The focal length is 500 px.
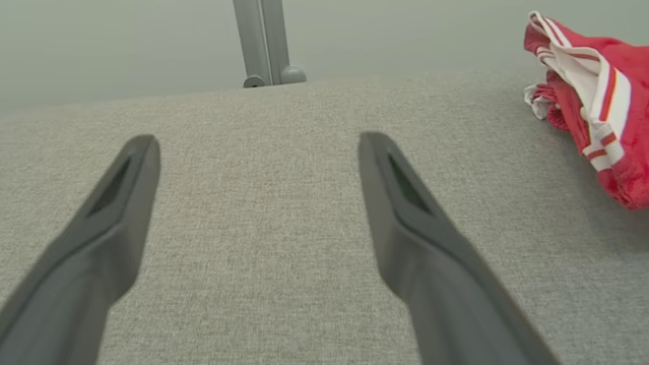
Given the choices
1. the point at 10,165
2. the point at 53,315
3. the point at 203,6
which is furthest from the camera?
the point at 203,6

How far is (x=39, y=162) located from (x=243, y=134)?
16.7cm

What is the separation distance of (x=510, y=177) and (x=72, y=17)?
0.642m

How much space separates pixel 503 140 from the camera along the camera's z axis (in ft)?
1.167

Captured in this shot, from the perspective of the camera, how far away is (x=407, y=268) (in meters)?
0.090

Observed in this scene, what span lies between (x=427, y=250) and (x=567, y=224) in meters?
0.233

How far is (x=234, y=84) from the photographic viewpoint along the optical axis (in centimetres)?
74.4

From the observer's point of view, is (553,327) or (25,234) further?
(25,234)

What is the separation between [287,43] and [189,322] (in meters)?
0.538

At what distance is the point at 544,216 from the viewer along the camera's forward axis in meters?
0.297

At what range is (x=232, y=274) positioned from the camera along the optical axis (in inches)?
10.59

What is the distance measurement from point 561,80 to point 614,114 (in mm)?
76

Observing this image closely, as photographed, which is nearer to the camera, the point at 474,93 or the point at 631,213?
the point at 631,213

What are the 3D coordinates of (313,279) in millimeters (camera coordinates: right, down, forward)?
(-7, 48, 265)

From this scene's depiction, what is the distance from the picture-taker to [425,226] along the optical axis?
90 millimetres

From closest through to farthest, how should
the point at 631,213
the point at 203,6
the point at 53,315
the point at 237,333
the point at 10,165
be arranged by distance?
the point at 53,315
the point at 237,333
the point at 631,213
the point at 10,165
the point at 203,6

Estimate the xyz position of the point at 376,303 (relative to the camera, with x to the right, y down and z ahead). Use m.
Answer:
(0.023, 0.056, 0.254)

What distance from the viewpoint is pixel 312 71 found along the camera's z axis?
74.0 cm

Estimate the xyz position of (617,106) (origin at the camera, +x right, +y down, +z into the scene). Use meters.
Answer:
(0.141, -0.038, 0.264)

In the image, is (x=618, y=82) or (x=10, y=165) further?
(x=10, y=165)

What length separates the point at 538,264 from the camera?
27.1cm

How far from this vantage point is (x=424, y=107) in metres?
0.399

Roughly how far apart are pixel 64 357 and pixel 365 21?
2.253 ft
